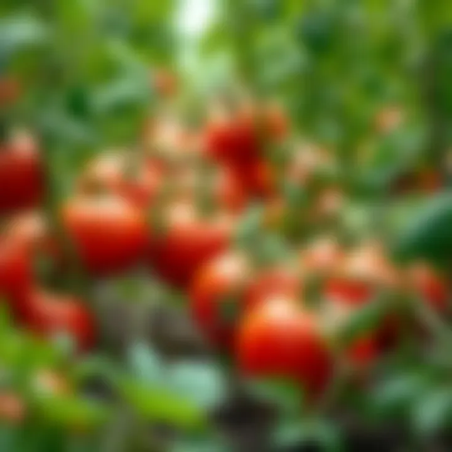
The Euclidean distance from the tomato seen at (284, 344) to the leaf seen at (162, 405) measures 30cm.
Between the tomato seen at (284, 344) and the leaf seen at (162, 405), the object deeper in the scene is the tomato.
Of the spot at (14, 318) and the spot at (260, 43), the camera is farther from the spot at (260, 43).
